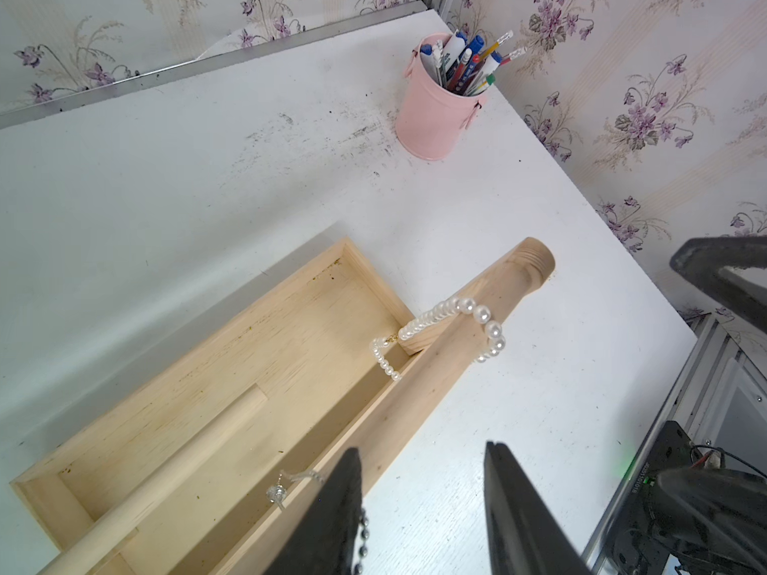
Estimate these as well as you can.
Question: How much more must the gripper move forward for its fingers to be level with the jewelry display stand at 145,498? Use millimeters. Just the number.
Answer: 43

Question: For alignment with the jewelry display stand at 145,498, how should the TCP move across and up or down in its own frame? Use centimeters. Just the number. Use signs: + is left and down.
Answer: [14.5, 8.8]

